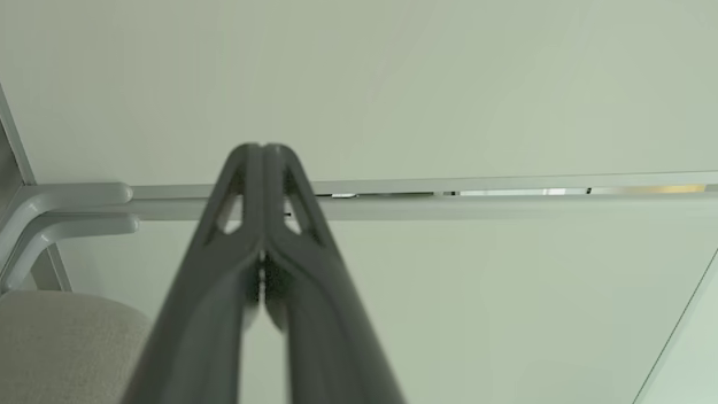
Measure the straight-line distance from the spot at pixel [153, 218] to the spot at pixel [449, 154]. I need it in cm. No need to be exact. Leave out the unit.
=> 50
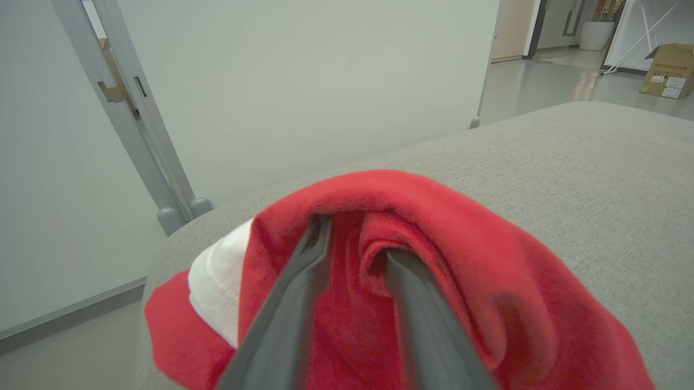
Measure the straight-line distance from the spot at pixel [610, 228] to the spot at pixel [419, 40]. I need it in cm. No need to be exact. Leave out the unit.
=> 67
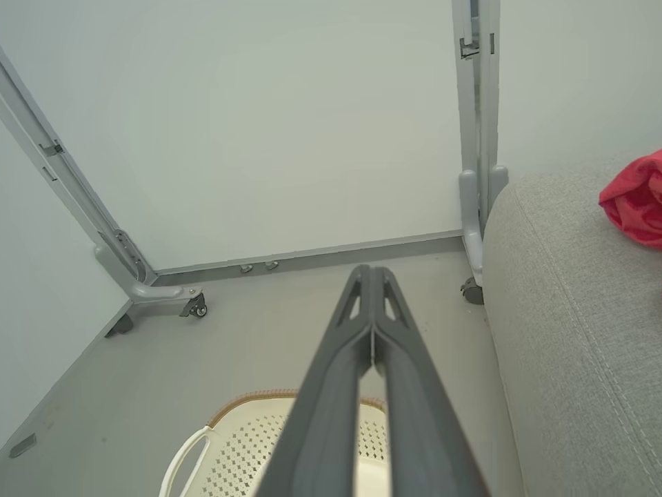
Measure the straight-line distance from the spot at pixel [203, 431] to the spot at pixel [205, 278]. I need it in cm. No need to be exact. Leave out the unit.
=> 73
